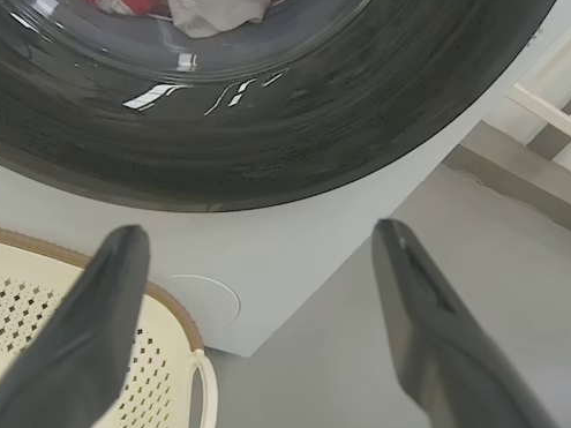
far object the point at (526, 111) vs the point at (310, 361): The point at (526, 111).
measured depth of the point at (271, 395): 0.710 m.
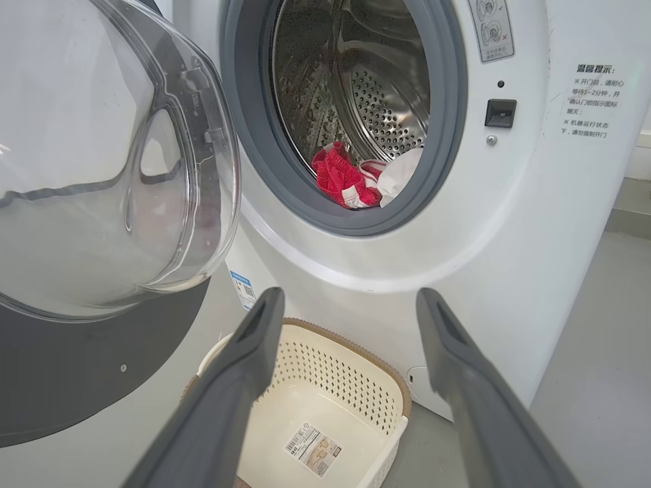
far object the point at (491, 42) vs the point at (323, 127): The point at (323, 127).
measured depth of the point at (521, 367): 0.363 m.
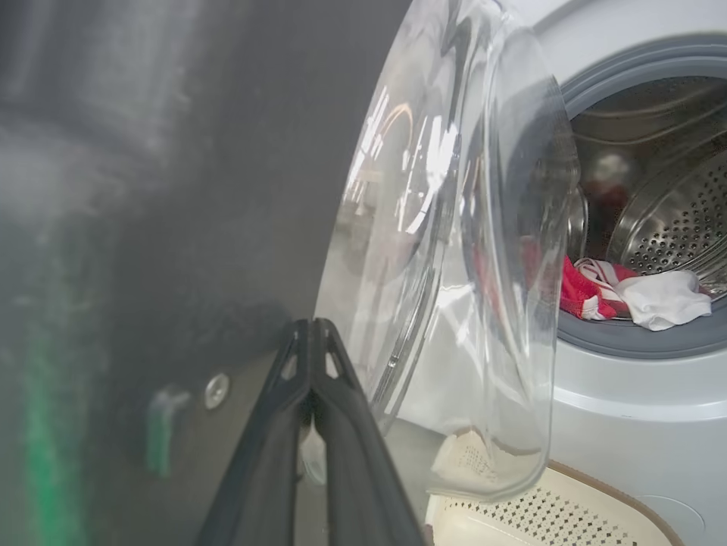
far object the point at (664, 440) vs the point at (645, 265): The point at (645, 265).
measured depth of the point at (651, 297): 0.519 m.
